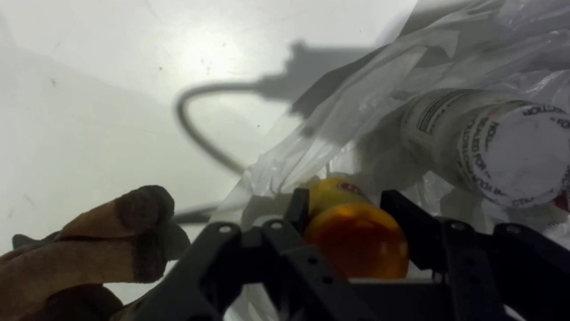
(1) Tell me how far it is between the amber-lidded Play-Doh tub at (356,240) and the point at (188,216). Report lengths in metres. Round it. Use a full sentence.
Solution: The distance from the amber-lidded Play-Doh tub at (356,240) to the point at (188,216) is 0.13 metres.
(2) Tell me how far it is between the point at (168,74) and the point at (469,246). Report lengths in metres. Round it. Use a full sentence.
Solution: The distance from the point at (168,74) to the point at (469,246) is 0.18 metres.
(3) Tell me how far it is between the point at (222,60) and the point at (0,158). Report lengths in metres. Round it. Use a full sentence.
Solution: The distance from the point at (222,60) to the point at (0,158) is 0.16 metres.
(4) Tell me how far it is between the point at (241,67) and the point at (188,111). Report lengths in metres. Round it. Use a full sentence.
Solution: The distance from the point at (241,67) to the point at (188,111) is 0.04 metres.
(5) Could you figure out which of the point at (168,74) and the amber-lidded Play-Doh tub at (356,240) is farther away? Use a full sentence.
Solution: Ranking the point at (168,74) and the amber-lidded Play-Doh tub at (356,240) by depth, the farther comes out as the point at (168,74).
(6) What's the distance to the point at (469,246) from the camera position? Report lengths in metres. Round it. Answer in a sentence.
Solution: The distance from the camera to the point at (469,246) comes out to 0.10 metres.
